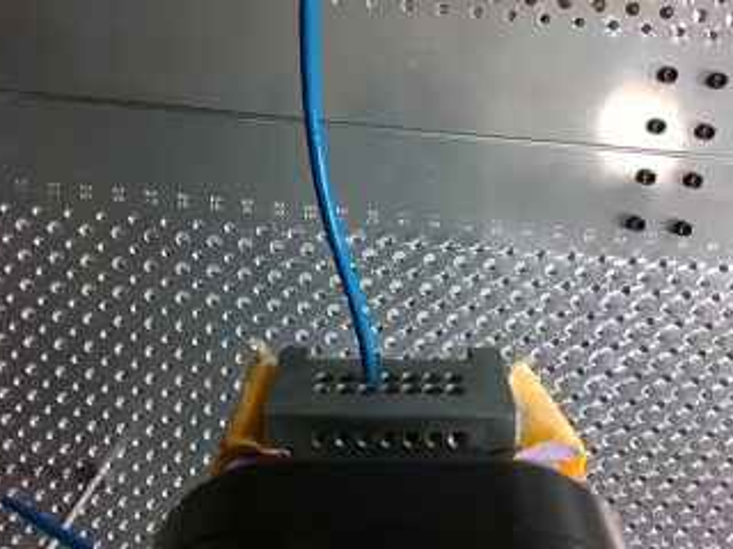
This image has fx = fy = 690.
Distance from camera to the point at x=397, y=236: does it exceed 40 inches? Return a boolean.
false
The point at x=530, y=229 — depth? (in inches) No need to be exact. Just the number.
17
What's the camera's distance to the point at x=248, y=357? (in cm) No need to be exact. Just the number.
46
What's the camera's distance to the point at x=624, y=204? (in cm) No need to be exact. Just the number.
43
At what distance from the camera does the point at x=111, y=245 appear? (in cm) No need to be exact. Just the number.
45
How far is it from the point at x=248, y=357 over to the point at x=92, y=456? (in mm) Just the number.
139
